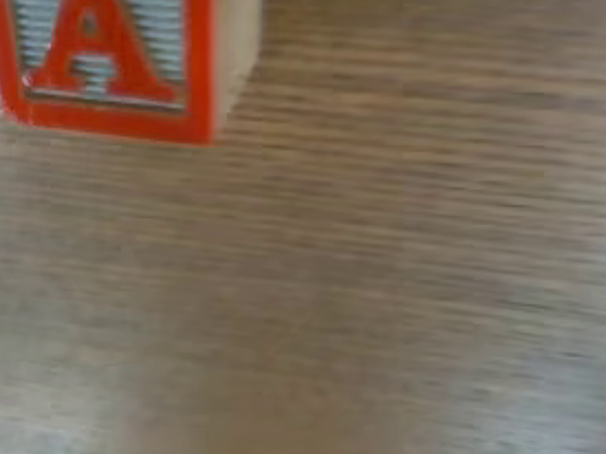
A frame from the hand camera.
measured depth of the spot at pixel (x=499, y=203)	12.9 centimeters
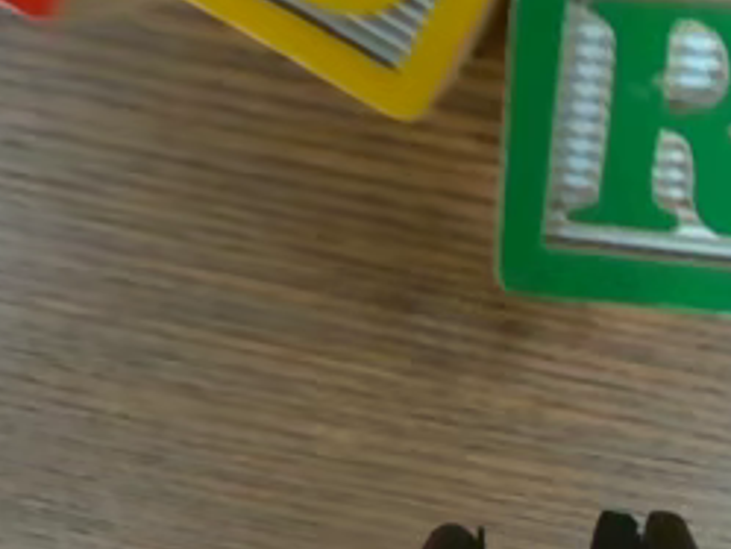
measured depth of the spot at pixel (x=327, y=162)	11.3 centimeters
